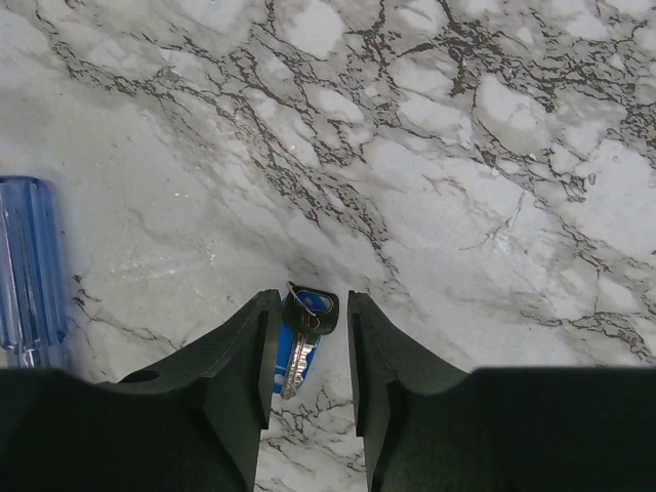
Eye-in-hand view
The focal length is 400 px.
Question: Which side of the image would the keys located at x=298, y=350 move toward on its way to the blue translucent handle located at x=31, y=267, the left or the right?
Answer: left

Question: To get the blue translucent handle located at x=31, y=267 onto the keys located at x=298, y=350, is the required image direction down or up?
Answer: down

